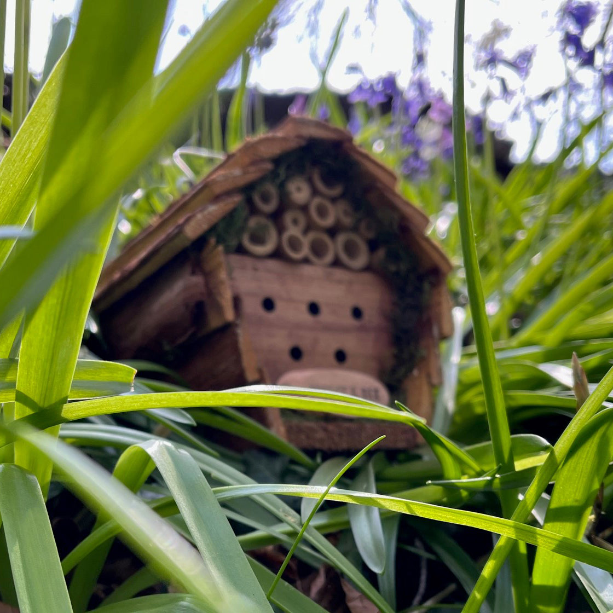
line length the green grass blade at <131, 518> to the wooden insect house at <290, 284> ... 26.6 cm
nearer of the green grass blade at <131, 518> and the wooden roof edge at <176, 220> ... The green grass blade
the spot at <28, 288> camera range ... 23.7 cm
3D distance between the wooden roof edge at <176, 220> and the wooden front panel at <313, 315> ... 9.8 cm
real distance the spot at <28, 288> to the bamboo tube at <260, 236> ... 28.1 cm
